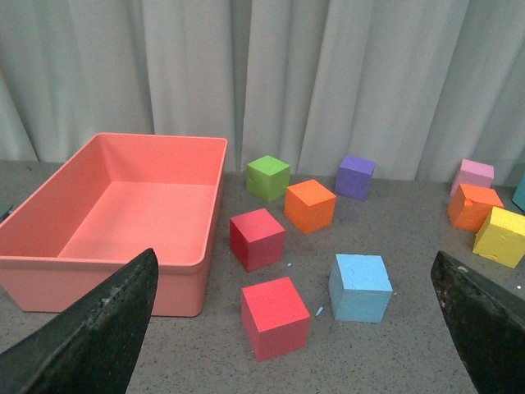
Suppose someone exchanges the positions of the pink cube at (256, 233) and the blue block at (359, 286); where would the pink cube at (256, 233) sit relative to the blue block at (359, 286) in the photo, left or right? Right.
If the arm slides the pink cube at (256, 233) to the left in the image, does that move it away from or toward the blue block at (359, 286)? Away from.
